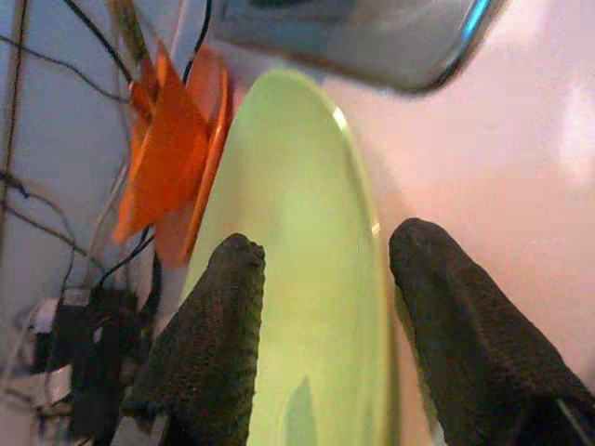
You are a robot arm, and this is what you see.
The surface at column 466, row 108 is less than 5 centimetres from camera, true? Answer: No
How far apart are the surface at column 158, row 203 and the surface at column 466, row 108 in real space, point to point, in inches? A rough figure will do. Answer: A straight line from the surface at column 158, row 203 to the surface at column 466, row 108 would be 11 inches long.
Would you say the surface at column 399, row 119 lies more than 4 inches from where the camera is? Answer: Yes
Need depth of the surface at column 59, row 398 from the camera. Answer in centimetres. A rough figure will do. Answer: The distance between the lens and the surface at column 59, row 398 is 50 centimetres.
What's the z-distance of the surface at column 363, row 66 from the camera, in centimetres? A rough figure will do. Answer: The distance between the lens and the surface at column 363, row 66 is 16 centimetres.
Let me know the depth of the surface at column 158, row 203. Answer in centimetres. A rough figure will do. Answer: In camera coordinates, the surface at column 158, row 203 has a depth of 33 centimetres.
